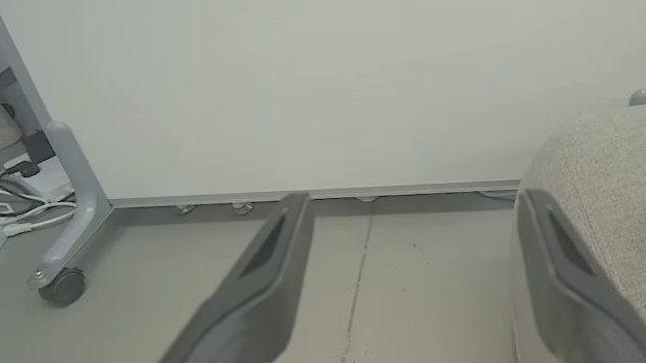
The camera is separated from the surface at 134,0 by 772 mm.
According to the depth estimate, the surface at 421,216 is 944 mm from the camera.
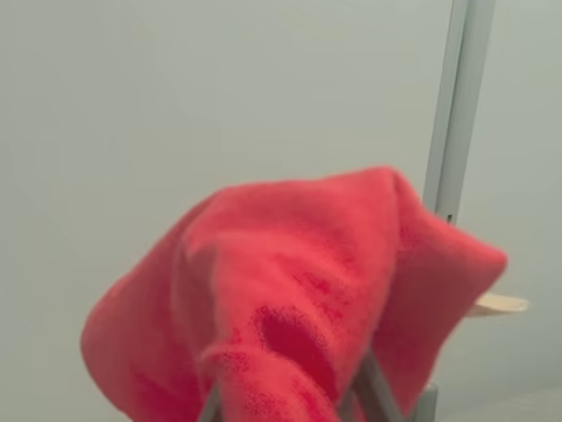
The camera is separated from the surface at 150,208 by 729 mm.
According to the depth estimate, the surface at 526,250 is 1051 mm from the camera.
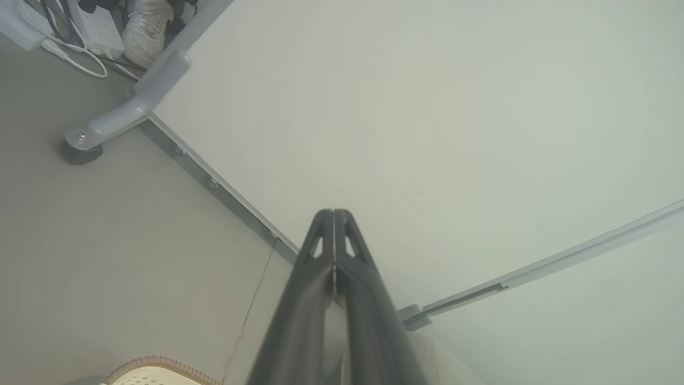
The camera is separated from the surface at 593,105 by 608 mm.
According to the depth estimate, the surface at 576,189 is 718 mm from the camera.
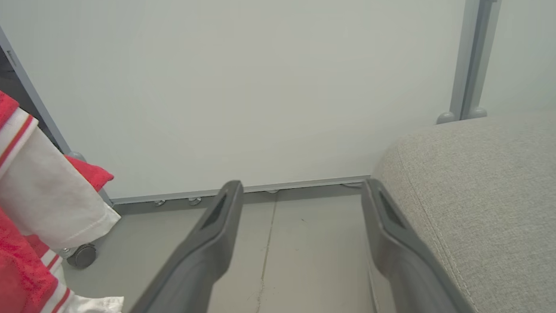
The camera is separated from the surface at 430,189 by 316 mm.
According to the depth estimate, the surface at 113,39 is 645 mm from the camera.
